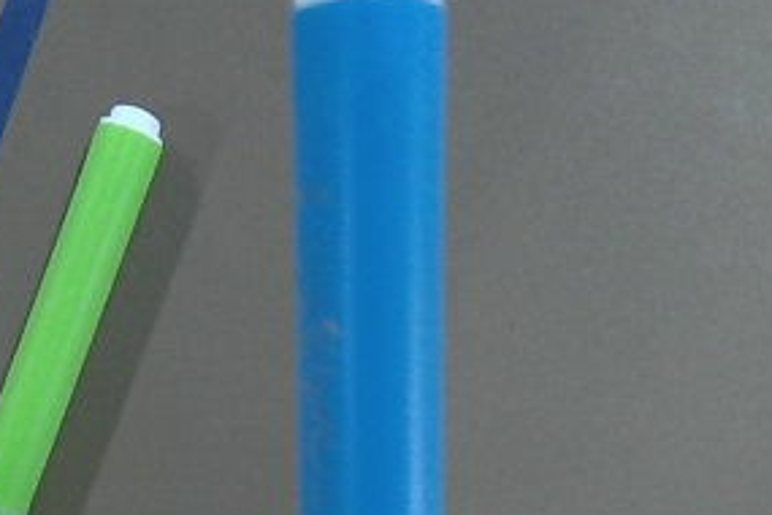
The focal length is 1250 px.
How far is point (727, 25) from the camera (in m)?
0.29
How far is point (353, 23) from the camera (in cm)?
10.1
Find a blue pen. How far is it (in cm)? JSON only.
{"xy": [367, 14], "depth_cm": 10.1}
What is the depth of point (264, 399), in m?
0.29
